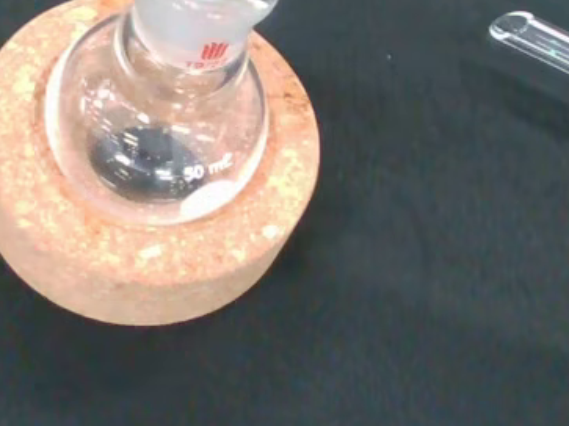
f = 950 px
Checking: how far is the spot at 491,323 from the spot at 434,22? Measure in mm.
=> 100
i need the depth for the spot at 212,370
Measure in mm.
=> 233
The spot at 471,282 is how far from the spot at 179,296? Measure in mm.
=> 87
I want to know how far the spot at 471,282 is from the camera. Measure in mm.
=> 262
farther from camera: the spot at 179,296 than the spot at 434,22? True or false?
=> false
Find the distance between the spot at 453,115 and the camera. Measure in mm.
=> 286
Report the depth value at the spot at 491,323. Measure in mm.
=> 258
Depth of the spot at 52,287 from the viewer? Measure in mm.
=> 222
